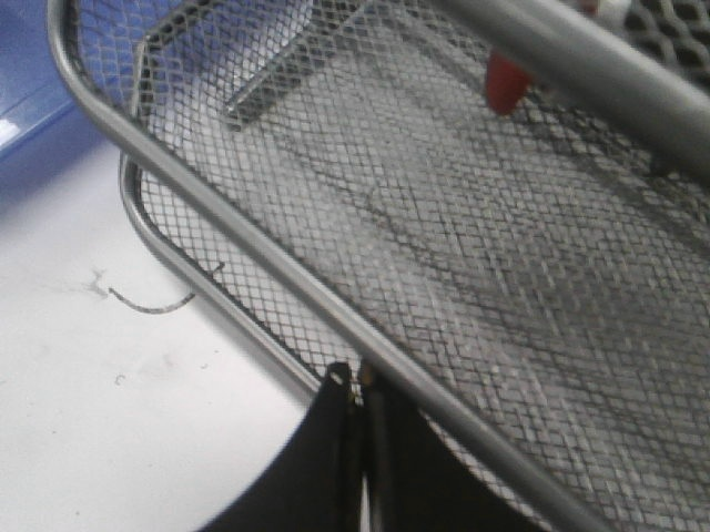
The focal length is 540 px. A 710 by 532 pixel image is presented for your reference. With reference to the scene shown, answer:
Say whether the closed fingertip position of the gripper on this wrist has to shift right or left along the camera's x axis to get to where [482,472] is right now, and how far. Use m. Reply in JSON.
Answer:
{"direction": "right", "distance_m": 0.038}

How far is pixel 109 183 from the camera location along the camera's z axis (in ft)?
0.71

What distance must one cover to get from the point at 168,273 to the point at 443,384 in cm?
13.7

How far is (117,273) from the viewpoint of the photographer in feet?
0.67

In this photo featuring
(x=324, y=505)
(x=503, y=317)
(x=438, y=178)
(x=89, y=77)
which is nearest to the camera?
(x=324, y=505)

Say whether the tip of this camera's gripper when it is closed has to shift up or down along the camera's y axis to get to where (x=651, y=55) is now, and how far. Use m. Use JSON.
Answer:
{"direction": "up", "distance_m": 0.052}

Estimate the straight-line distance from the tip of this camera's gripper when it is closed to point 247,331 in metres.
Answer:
0.05

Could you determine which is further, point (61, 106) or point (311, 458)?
point (61, 106)

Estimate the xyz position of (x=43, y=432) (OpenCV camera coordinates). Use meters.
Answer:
(-0.102, 0.059, 0.182)

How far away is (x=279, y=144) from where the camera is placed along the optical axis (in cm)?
22.9

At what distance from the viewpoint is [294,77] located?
0.773 feet

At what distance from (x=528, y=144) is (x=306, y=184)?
0.09 meters

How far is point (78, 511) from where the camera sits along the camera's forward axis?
17.3 cm

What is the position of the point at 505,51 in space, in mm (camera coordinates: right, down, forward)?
(17, -22, 61)

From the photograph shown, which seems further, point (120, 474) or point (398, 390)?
point (120, 474)

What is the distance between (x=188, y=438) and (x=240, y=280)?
0.189ft

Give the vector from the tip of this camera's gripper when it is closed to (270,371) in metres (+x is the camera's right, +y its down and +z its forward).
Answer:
(-0.032, 0.010, 0.077)

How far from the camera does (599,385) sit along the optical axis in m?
0.20

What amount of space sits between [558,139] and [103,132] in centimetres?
18.3

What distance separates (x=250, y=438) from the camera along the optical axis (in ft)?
0.60

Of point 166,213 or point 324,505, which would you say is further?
point 166,213

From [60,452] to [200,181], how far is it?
0.406ft

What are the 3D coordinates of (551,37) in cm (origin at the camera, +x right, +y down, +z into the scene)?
(2.1, -2.2, 5.7)

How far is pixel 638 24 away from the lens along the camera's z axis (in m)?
0.07

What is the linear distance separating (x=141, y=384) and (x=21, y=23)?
0.17 meters

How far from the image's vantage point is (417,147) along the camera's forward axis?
229mm

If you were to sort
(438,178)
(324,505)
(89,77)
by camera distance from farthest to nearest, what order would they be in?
(438,178), (89,77), (324,505)
